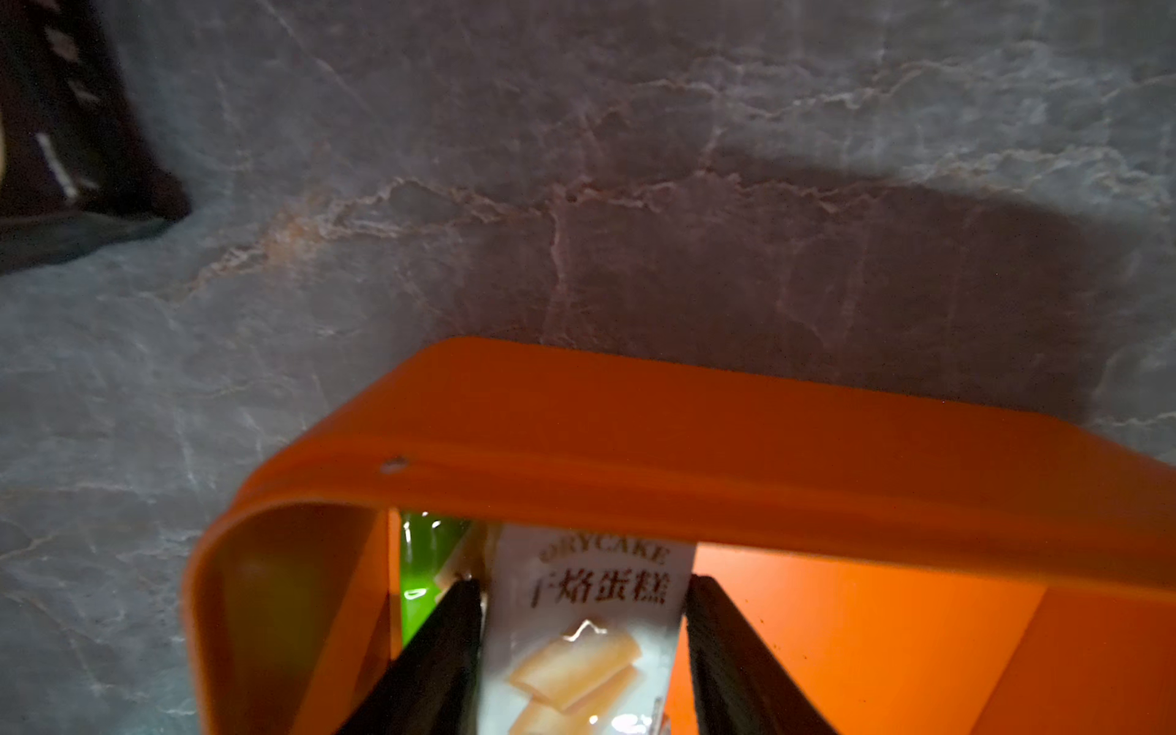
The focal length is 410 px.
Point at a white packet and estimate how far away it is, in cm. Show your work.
Location: (585, 593)
Edge pixels: (485, 627), (675, 649)
Apparent size = sqrt((675 - 485)^2 + (649 - 627)^2) = 191 px
Real size: about 3.8 cm
Depth = focal length * real size / apparent size = 410 * 3.8 / 191 = 8.2 cm
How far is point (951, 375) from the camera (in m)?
0.102
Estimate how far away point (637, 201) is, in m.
0.092
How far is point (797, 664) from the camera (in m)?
0.125
